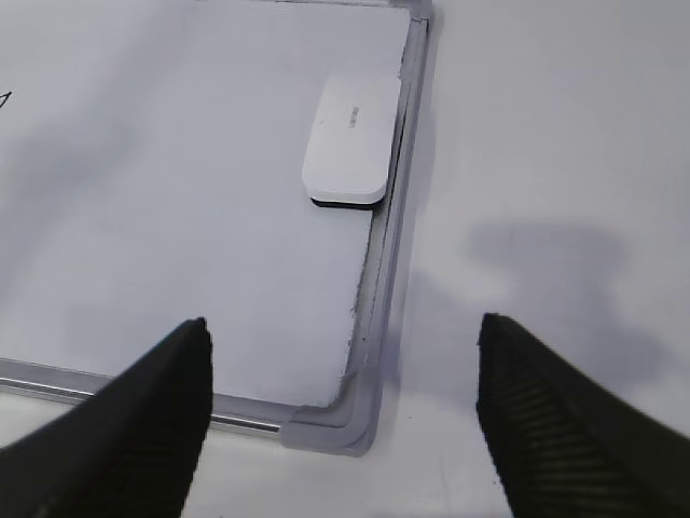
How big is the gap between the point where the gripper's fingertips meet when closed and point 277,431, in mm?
189

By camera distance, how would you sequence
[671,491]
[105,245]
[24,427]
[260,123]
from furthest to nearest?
1. [260,123]
2. [105,245]
3. [24,427]
4. [671,491]

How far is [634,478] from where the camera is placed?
0.06 metres

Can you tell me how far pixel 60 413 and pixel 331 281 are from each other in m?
0.17

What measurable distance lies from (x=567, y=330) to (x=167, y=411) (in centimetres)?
28.4

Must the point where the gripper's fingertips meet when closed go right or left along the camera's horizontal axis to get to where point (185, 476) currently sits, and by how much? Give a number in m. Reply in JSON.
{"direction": "left", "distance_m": 0.030}

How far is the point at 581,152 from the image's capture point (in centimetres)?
41.0

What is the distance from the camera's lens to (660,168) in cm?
39.7

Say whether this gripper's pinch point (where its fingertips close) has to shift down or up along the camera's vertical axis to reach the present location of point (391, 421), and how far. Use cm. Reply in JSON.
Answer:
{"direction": "down", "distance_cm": 7.5}

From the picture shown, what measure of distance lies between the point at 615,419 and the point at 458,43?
475 mm

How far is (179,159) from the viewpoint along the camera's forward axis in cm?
41.9

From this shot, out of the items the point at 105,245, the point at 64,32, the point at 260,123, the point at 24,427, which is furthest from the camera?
the point at 64,32

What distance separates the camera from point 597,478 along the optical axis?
0.07m

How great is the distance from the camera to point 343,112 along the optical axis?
0.40 metres

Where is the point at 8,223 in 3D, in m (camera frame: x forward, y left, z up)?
(0.387, 0.246, 0.011)

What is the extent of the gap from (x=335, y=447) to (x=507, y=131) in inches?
10.98

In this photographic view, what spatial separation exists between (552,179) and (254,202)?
8.67 inches

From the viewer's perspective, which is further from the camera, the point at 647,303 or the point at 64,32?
the point at 64,32

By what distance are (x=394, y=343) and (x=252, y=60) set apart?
309mm

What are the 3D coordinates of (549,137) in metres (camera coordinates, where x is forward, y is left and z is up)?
(0.421, -0.159, 0.080)

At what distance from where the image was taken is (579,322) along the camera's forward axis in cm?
32.6

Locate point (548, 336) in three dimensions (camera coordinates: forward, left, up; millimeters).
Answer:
(320, -121, -58)

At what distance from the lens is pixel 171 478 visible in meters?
0.10

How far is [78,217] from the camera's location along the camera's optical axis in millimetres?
387

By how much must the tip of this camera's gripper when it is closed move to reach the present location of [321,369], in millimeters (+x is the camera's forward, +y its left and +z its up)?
(183, 14, -49)

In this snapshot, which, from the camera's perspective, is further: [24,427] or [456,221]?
[456,221]

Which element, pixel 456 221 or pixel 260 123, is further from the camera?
pixel 260 123
